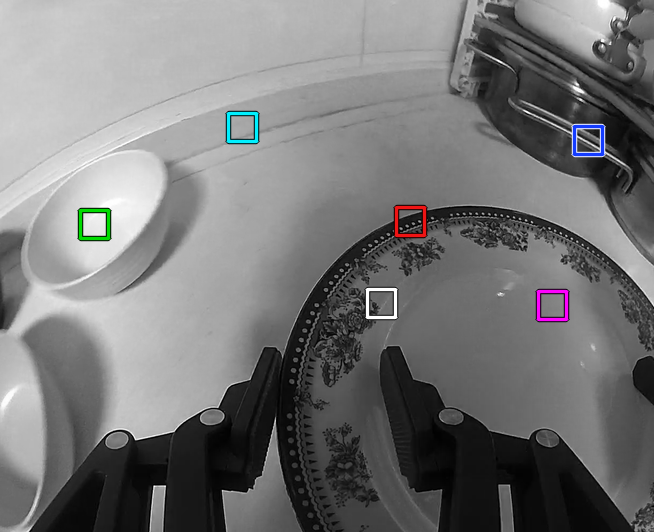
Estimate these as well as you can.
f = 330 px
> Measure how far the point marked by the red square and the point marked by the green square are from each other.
About 0.25 m.
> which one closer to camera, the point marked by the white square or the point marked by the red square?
The point marked by the white square is the nearer one.
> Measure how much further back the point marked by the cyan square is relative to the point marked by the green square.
Roughly 0.07 m farther from the camera.
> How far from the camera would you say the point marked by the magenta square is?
The point marked by the magenta square sits about 0.15 m away.
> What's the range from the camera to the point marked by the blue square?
Close to 0.23 m.
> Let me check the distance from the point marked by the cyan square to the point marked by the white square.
It's about 0.25 m.
